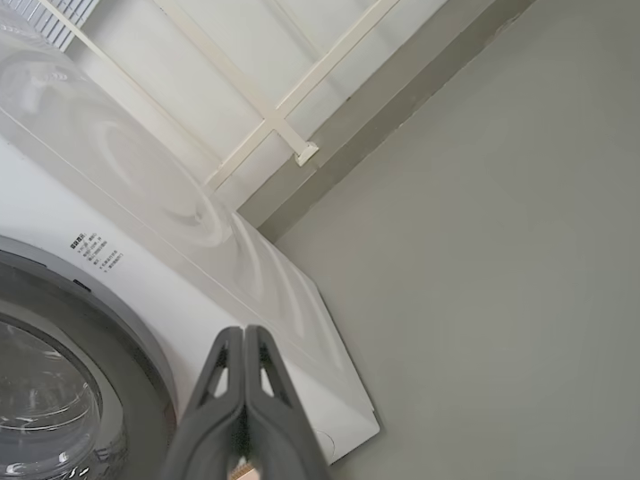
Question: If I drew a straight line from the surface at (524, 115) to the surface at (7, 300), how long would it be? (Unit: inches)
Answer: 34.1 in

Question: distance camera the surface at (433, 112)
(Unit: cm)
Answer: 109.6 cm

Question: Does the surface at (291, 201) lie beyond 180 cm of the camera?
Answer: No

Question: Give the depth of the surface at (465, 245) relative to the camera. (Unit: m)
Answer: 0.756 m

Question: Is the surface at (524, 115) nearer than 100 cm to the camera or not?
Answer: Yes

